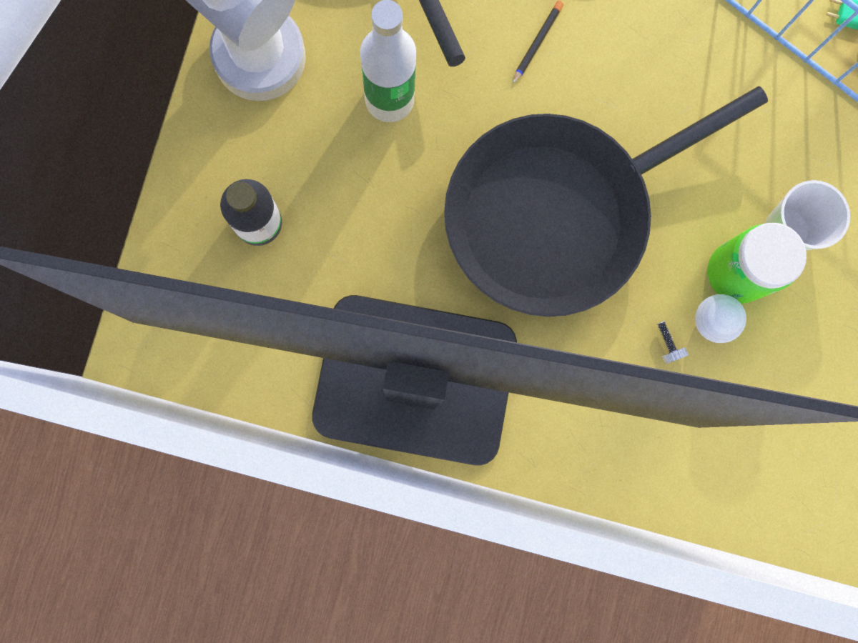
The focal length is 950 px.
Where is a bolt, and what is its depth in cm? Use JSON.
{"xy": [671, 345], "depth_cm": 111.4}
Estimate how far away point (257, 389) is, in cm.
111.2
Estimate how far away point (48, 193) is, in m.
1.387
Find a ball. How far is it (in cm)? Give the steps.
Position in the image: (721, 318)
Opposite edges: (695, 318), (746, 318)
Span in the image = 746 − 695 = 51 px
Physical span ≈ 5.6 cm
Distance = focal length × physical span / span in the image = 950 × 5.6 / 51 = 104.3 cm
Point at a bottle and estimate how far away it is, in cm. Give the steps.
Position in the image: (388, 64)
Opposite edges: (361, 61), (415, 61)
Span in the image = 415 − 361 = 54 px
Physical span ≈ 5.8 cm
Distance = focal length × physical span / span in the image = 950 × 5.8 / 54 = 102.0 cm
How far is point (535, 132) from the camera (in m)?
1.135
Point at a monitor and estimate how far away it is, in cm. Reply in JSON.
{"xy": [419, 364], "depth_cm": 83.3}
